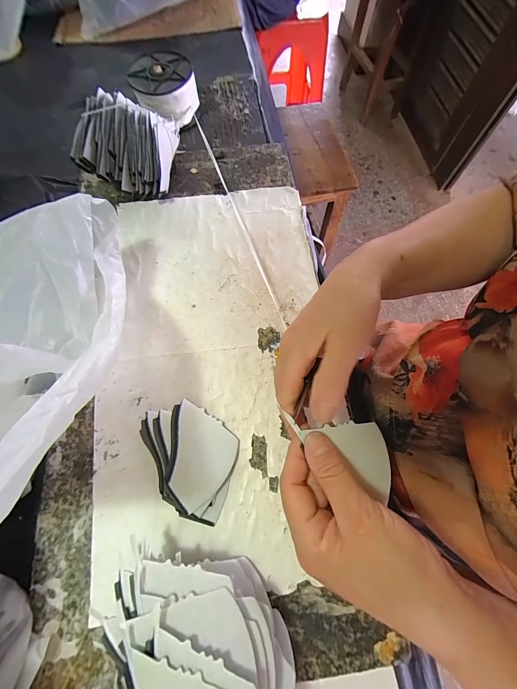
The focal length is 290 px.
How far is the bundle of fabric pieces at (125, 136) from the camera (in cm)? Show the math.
Endpoints: (79, 120), (171, 169)
True size ≈ 13.4 cm
Size in the image = √((171 - 79)² + (169 - 120)²) = 104 px
Distance from the camera = focal length × true size / size in the image = 290 × 13.4 / 104 = 37.4 cm
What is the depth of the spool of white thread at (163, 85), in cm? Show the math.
Endpoints: (180, 53), (180, 128)
True size ≈ 11.2 cm
Size in the image = 128 - 53 = 75 px
Distance from the camera = focal length × true size / size in the image = 290 × 11.2 / 75 = 43.3 cm
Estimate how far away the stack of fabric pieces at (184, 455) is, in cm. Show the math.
Endpoints: (188, 400), (188, 519)
True size ≈ 11.1 cm
Size in the image = 519 - 400 = 119 px
Distance from the camera = focal length × true size / size in the image = 290 × 11.1 / 119 = 27.1 cm
